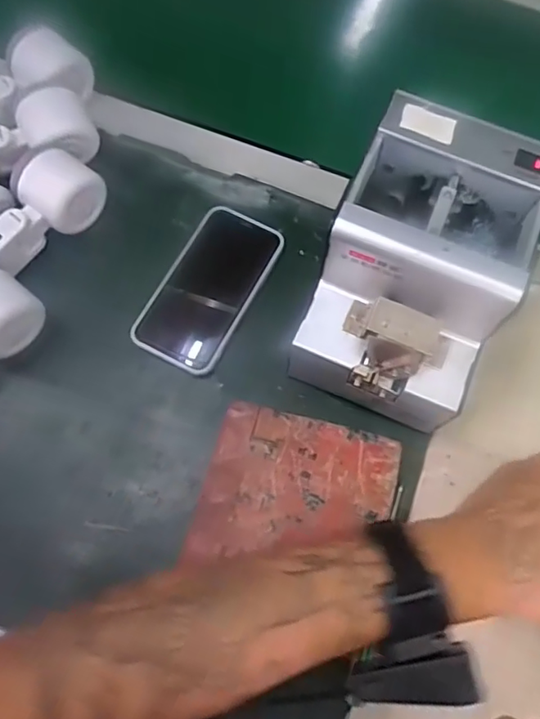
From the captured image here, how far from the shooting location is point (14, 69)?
0.501m

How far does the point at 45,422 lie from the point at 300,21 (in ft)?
3.533

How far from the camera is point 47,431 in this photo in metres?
0.444

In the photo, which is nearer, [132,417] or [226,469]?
[226,469]

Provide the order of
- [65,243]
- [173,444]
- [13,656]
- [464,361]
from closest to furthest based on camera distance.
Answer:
[13,656]
[464,361]
[173,444]
[65,243]

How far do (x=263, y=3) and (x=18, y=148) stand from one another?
85.7 centimetres

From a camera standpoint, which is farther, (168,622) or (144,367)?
(144,367)

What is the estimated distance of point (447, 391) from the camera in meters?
0.376

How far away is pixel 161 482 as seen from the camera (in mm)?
427

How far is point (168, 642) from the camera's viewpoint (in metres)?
0.276

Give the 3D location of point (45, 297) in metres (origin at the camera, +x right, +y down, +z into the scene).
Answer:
(-0.181, -0.050, 0.465)

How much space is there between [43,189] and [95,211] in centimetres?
4.7

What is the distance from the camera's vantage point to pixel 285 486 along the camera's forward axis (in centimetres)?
39.3

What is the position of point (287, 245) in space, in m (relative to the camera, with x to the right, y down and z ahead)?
(0.016, -0.100, 0.493)

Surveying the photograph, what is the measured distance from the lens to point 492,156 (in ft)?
1.168

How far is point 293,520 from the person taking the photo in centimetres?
38.5

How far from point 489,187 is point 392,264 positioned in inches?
3.67

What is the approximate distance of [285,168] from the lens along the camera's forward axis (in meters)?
0.527

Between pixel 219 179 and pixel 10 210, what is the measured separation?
17.1cm

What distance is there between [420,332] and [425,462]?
0.123 metres

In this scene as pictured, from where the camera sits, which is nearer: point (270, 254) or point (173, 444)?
point (173, 444)

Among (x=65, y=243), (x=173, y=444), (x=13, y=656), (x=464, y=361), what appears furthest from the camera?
(x=65, y=243)

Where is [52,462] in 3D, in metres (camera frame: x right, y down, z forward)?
(-0.165, 0.079, 0.442)
